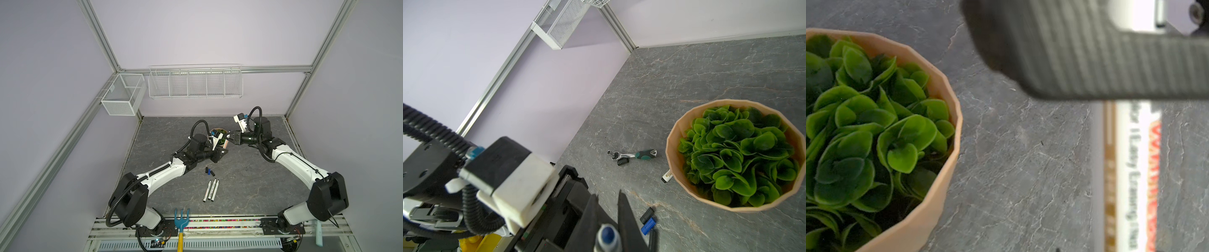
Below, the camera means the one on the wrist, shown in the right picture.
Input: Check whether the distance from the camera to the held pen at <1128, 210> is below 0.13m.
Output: Yes.
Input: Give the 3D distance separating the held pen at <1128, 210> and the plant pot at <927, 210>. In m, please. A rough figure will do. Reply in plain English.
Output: Somewhere around 0.15m.
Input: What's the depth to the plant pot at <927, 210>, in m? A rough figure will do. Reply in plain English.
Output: Looks like 0.18m.
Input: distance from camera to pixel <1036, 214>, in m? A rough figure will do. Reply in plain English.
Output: It's about 0.30m away.
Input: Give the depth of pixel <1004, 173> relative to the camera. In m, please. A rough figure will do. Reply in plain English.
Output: About 0.32m.
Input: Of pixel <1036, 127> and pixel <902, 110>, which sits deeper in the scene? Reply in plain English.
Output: Farther: pixel <1036, 127>
